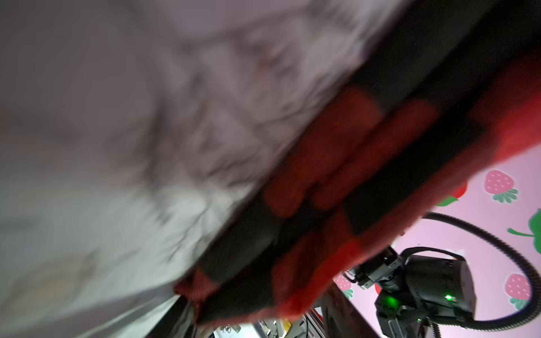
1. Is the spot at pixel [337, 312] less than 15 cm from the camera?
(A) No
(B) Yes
(B)
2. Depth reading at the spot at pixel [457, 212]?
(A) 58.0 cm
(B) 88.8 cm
(A)
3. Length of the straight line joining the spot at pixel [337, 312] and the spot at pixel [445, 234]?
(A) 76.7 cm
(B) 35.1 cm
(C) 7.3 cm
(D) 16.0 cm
(A)
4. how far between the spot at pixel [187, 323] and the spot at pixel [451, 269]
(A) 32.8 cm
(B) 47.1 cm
(A)
